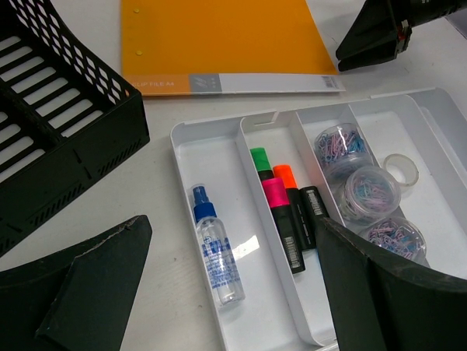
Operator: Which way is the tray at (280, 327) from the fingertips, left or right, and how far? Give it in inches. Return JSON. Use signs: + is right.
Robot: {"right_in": 1.8}
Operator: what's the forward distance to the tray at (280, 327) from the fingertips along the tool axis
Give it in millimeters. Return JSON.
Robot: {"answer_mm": 7}
